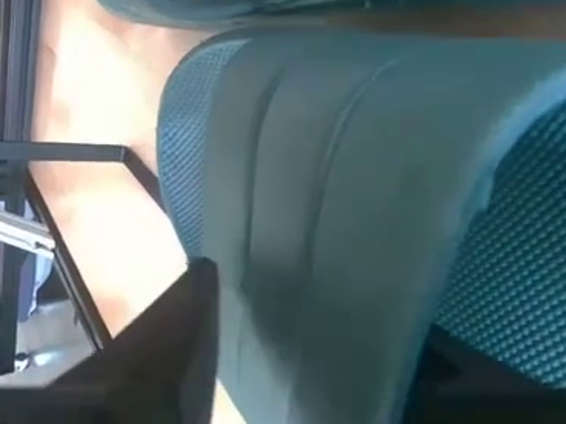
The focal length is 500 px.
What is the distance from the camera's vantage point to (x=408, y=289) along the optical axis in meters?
0.072

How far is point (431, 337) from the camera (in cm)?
7.2

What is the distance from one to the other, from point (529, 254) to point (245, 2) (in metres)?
0.113

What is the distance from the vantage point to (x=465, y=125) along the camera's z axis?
7.0 cm

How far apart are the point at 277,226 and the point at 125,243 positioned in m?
0.245

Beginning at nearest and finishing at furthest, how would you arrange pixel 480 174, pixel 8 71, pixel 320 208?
1. pixel 480 174
2. pixel 320 208
3. pixel 8 71

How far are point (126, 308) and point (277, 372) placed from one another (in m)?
0.248

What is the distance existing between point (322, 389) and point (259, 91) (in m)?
0.062

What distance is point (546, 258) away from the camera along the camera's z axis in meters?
0.089

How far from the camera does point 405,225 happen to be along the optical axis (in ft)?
0.243

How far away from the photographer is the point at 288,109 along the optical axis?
0.099m

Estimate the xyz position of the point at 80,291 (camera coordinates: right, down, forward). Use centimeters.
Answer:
(-16.3, 6.4, 38.9)

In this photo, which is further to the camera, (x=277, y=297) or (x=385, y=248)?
(x=277, y=297)

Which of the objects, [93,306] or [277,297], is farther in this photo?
[93,306]

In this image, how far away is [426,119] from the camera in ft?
0.246

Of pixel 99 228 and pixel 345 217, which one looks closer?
pixel 345 217

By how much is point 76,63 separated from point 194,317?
36.7 cm

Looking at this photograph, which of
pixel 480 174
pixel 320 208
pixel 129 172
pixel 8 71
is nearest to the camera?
pixel 480 174

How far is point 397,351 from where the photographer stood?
67mm

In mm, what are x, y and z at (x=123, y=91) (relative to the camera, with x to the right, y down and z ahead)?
(-103, -78, 311)

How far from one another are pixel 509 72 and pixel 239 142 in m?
0.059

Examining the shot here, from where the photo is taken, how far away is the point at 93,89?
13.91 inches

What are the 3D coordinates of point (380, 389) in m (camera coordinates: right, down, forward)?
(0.013, 0.024, 0.071)
